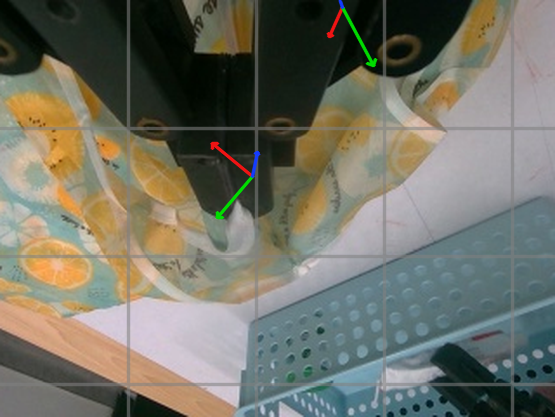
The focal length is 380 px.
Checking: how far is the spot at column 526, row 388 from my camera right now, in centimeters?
36.8 centimetres
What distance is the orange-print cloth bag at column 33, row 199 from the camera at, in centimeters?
24.3 centimetres
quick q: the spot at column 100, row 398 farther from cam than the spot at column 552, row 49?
yep
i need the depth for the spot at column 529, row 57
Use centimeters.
21.1 centimetres
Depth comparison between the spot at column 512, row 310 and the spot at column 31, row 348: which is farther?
the spot at column 31, row 348
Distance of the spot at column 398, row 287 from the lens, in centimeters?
28.5 centimetres
